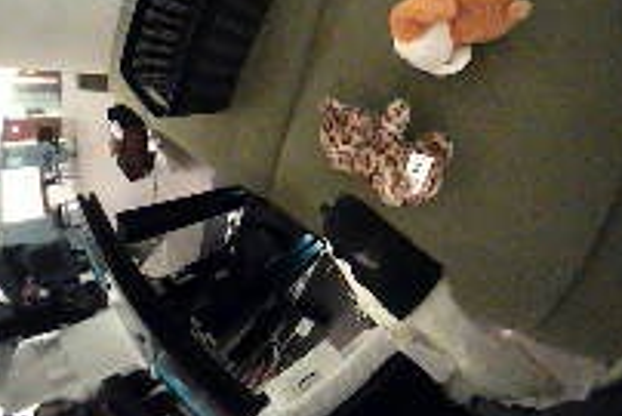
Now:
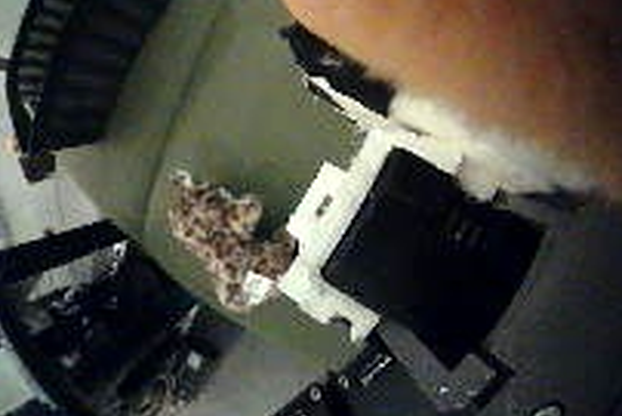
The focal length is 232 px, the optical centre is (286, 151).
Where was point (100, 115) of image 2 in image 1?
[230, 83]
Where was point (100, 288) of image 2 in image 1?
[211, 258]
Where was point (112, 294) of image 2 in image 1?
[222, 265]
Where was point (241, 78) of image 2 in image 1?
[362, 26]
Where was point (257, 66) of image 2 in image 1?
[374, 14]
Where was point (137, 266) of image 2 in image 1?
[249, 235]
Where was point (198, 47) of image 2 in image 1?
[317, 10]
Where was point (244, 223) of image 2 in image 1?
[397, 123]
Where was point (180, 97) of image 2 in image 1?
[307, 51]
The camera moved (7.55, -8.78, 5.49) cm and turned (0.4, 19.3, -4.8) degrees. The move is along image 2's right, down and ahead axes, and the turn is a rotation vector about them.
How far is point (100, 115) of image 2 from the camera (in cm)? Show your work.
In image 1: (230, 83)
Lens distortion: too large to triangulate
Depth ≈ 32.5 cm
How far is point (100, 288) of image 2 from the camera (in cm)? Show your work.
In image 1: (211, 258)
Lens distortion: too large to triangulate
Depth ≈ 49.2 cm
